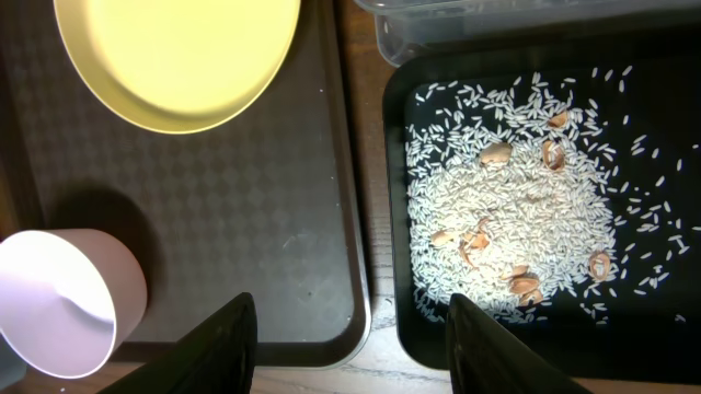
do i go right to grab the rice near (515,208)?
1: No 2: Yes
2

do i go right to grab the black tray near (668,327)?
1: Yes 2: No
1

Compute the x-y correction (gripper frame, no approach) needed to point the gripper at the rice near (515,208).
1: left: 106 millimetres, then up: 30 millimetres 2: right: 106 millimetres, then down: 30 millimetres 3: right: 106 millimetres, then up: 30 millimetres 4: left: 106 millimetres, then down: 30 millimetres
2

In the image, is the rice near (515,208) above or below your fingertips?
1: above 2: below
1

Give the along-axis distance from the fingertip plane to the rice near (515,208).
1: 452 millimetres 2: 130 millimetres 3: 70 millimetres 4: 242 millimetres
2

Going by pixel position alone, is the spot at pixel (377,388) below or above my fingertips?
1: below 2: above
1

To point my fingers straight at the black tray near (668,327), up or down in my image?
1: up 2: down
2

